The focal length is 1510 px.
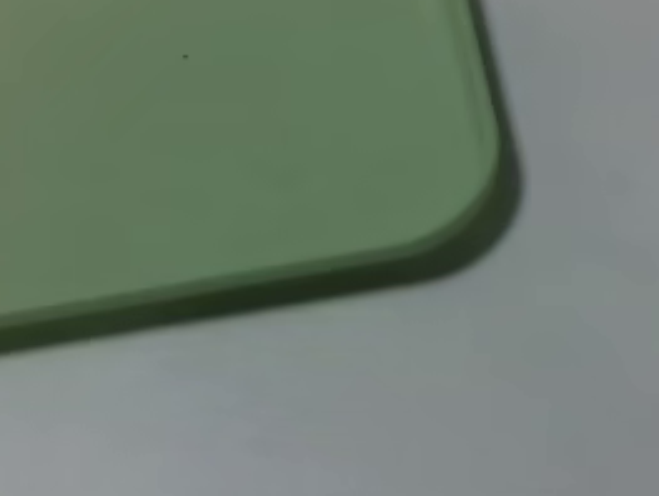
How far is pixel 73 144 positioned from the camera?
1.432ft

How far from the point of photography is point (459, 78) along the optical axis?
16.91 inches

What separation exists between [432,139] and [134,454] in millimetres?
119

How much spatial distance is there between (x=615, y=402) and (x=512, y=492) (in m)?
0.035

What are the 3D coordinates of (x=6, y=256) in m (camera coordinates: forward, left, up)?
(0.421, 0.089, -0.002)

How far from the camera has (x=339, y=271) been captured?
40.4 centimetres

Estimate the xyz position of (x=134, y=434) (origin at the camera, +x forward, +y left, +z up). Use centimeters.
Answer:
(39.2, 5.0, -4.8)

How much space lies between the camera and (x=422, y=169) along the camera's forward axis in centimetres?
41.7

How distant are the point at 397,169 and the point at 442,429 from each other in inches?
3.04

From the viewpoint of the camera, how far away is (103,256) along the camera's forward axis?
416mm

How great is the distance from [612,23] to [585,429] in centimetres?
12.3

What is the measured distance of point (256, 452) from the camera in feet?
1.263

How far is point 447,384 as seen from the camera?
387 mm

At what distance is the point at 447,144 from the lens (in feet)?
1.375

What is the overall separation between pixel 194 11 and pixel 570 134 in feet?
0.391

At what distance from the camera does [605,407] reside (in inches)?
14.86

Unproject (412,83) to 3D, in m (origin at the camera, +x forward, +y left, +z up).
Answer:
(0.431, -0.023, 0.047)

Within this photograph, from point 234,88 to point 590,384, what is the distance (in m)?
0.135
